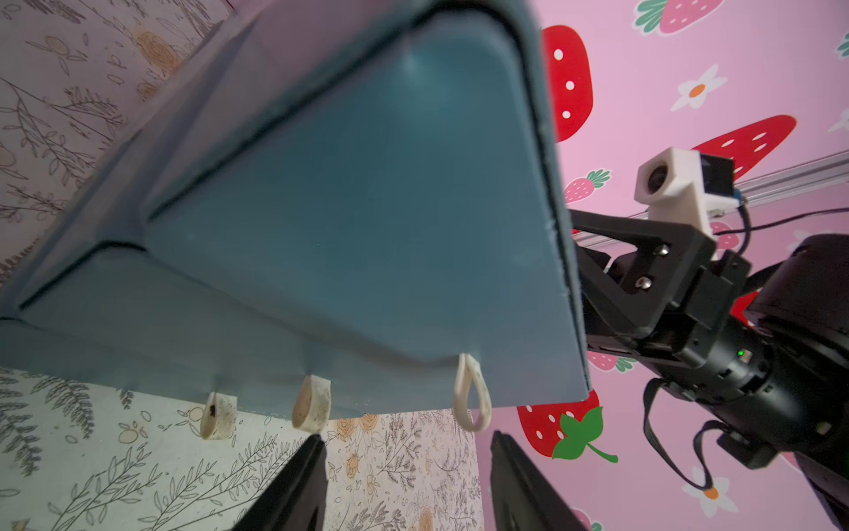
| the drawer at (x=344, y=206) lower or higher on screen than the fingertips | higher |
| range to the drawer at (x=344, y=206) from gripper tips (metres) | 0.076 |
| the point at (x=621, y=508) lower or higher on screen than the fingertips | lower |
